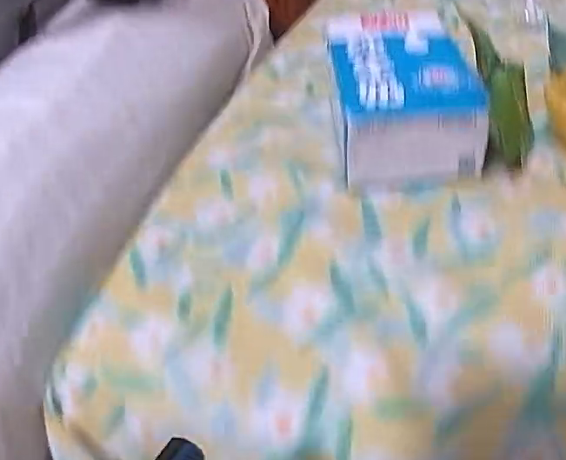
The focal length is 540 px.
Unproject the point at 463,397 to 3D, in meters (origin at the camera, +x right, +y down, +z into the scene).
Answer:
(0.058, 0.055, 0.162)

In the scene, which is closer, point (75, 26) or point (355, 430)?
point (355, 430)

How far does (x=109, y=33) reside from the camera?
0.300 m

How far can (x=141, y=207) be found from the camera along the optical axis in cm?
26.7

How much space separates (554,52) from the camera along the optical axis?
10.84 inches

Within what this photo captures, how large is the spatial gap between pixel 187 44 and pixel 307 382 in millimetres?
239

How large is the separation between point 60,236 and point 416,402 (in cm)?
16.6

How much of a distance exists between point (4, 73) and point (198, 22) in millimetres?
132

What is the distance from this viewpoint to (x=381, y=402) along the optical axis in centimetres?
16.6

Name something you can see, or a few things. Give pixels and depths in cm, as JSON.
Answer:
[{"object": "flowered table", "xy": [476, 348], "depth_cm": 17.4}, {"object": "blue-and-white carton", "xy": [404, 96], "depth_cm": 21.9}]

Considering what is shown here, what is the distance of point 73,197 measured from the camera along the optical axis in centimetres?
23.8

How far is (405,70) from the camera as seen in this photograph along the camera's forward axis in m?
0.235

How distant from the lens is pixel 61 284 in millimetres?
220

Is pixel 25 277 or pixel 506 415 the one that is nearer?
pixel 506 415

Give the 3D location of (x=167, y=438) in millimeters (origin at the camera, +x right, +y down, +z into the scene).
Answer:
(-44, 71, 179)

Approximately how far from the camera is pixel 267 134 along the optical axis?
0.279 meters

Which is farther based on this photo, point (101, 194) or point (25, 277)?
point (101, 194)

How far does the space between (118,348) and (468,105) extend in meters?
0.170
